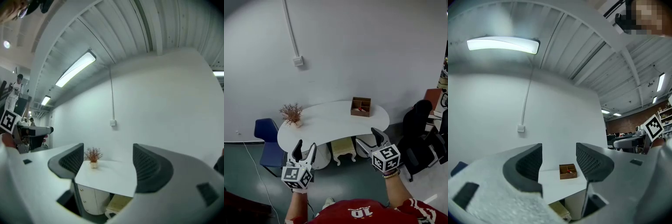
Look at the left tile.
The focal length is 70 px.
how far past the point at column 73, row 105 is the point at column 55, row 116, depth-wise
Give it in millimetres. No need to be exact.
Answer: 676 mm
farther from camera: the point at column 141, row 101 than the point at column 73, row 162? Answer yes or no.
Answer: Yes
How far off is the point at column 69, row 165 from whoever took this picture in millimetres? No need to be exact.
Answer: 51 mm
